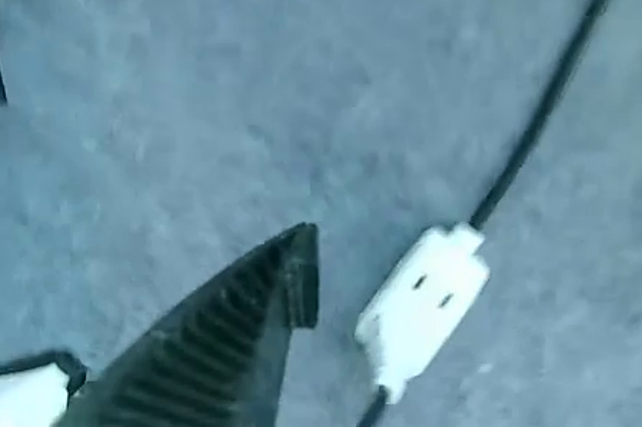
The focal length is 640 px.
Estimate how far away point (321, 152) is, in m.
0.253
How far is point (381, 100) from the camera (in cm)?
25.0
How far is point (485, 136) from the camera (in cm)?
24.9
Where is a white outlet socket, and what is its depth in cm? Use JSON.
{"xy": [422, 302], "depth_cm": 23.5}
